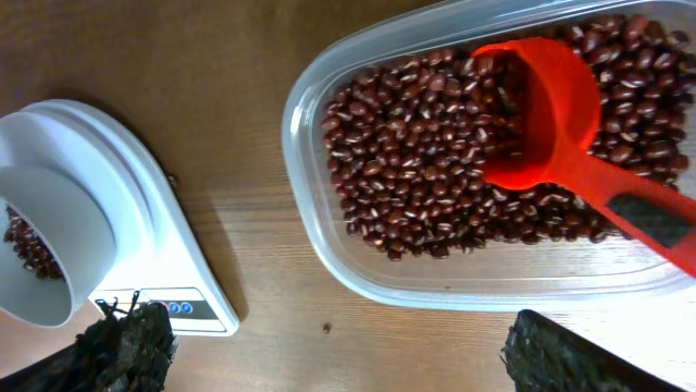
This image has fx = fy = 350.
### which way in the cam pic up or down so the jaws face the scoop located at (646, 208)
up

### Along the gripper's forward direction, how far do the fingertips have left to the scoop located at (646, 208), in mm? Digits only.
10

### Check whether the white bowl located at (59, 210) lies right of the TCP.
No

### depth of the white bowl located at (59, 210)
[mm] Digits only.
215

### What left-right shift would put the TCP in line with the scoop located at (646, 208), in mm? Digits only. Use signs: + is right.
+78

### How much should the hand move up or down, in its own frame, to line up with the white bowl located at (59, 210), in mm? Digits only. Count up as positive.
-27

